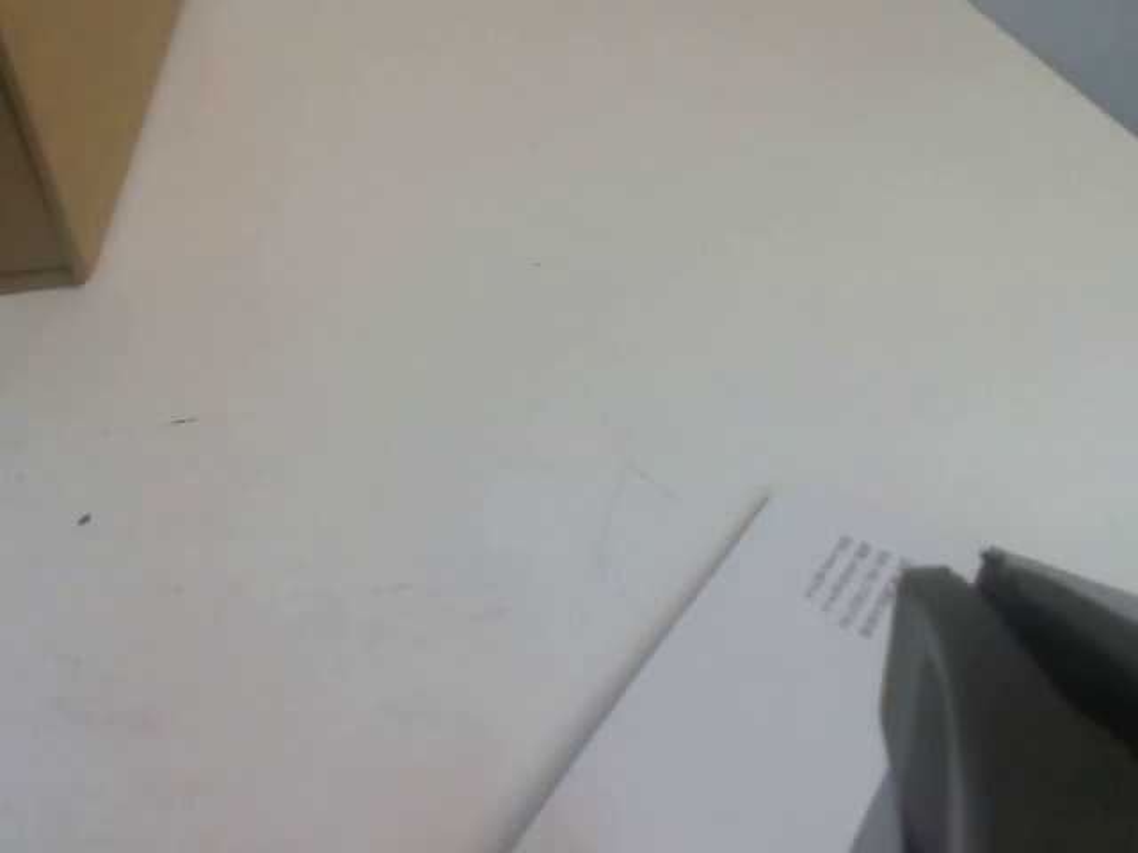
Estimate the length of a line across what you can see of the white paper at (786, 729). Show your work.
Actual span ≈ 6.1 cm
Edges: (662, 641), (875, 792)
Span in pixels = sqrt((875 - 662)^2 + (792 - 641)^2) = 261 px
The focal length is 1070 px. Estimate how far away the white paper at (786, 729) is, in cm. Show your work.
Depth = focal length * actual span / span in pixels = 1070 * 6.1 / 261 = 25.0 cm
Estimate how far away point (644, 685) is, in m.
0.264
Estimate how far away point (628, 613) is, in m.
0.281
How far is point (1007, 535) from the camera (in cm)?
29.4
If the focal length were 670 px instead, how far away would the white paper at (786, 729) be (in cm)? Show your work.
Depth = focal length * actual span / span in pixels = 670 * 6.1 / 261 = 15.7 cm
